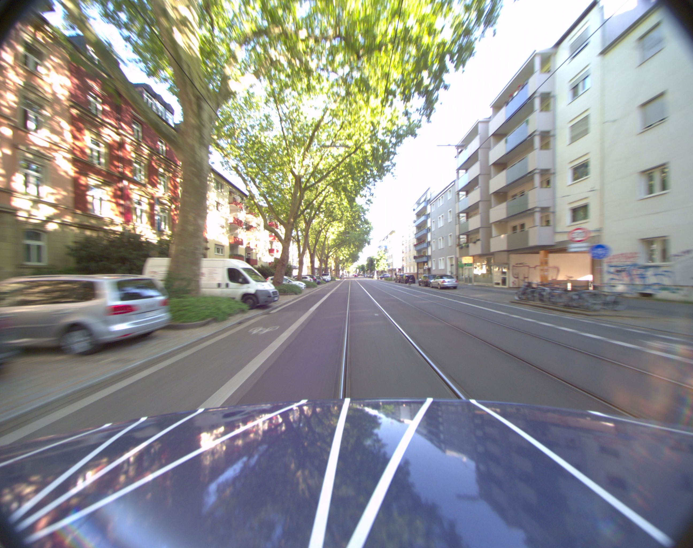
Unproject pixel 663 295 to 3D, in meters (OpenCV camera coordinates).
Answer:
(15.03, 0.91, 11.58)

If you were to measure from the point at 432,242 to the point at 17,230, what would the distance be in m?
45.2

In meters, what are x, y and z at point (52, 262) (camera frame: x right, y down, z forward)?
(-16.92, -0.81, 13.92)

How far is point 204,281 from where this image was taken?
11.2m

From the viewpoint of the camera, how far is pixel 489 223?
2532cm

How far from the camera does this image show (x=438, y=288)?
2565 centimetres

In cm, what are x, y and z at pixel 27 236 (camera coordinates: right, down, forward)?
(-1765, -222, 1342)

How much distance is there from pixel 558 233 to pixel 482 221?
27.5ft

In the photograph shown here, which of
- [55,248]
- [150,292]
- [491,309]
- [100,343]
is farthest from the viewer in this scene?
[55,248]

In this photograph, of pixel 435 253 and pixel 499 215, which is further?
pixel 435 253

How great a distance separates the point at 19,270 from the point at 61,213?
3.88 metres

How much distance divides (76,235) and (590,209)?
105 feet

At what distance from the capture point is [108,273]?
1533 centimetres

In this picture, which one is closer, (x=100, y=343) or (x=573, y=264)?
(x=100, y=343)

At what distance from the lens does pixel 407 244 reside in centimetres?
6380

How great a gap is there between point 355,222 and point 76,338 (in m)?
34.0

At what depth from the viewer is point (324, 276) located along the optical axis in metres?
55.7

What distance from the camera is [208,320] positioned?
313 inches

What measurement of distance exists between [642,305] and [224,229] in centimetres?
3811

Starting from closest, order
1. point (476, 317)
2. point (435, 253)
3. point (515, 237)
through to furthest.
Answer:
point (476, 317) → point (515, 237) → point (435, 253)

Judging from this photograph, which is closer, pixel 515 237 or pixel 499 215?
pixel 515 237

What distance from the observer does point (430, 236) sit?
1813 inches

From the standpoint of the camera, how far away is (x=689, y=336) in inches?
258
